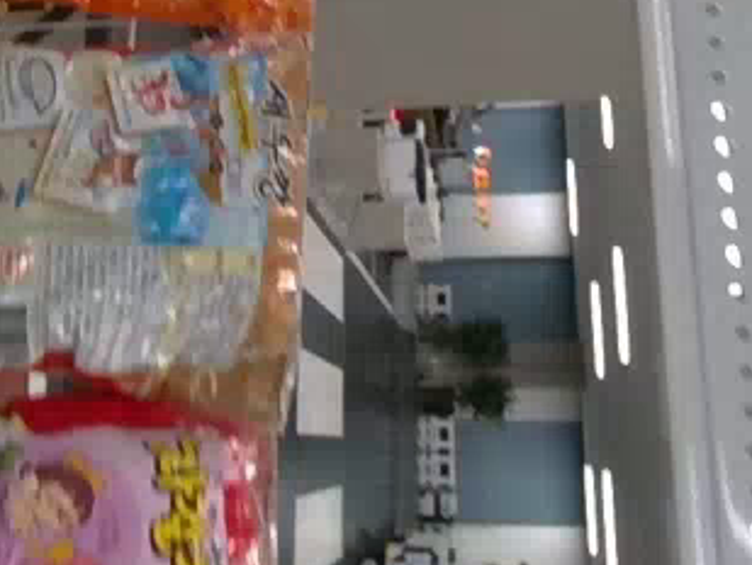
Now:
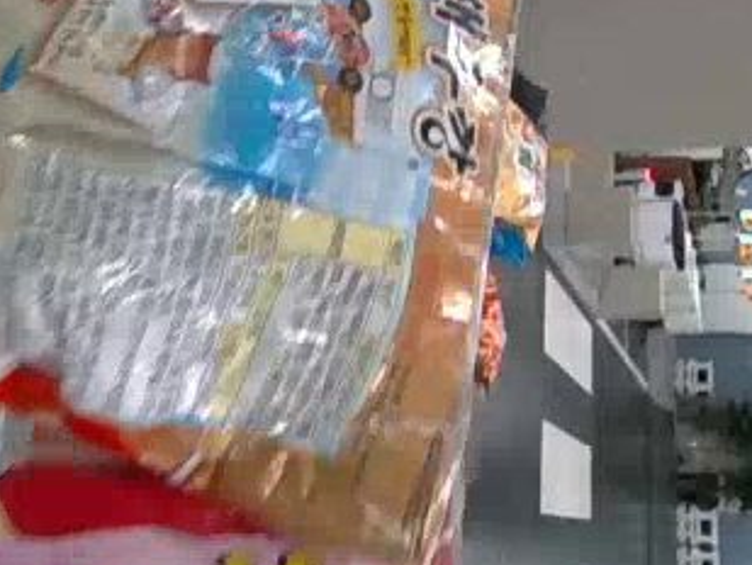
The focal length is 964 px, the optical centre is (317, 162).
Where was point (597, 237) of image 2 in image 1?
[348, 174]
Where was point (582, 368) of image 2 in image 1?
[334, 298]
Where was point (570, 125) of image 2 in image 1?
[323, 86]
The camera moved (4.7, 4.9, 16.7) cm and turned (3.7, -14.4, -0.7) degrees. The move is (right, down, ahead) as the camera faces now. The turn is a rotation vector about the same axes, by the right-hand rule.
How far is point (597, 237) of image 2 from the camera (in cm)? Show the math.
In image 1: (348, 174)
Lens distortion: small
Without the rotation = (348, 174) rotated by (-3.7, 14.4, 0.7) degrees = (598, 240)
Disparity in y = 240 - 237 = 3 px, too small to triangulate
Estimated depth ~ 640.0 cm
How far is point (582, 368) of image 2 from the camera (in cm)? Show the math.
In image 1: (334, 298)
Lens distortion: small
Without the rotation = (334, 298) rotated by (-3.7, 14.4, 0.7) degrees = (582, 371)
Disparity in y = 371 - 368 = 3 px, too small to triangulate
Estimated depth ~ 677.2 cm
